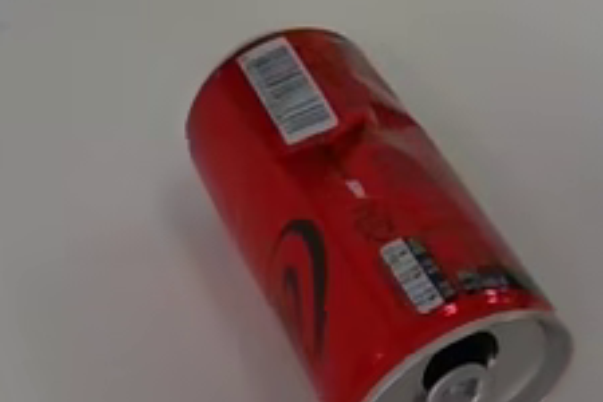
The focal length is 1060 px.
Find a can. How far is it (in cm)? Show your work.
Location: (371, 245)
Opposite edges: (271, 305), (462, 182)
Span in the image = sqrt((462 - 271)^2 + (305 - 182)^2) = 227 px
Physical span: about 5.1 cm
Distance = focal length * physical span / span in the image = 1060 * 5.1 / 227 = 23.8 cm
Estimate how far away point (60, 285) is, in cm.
29.0
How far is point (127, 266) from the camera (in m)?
0.290
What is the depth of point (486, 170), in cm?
29.0
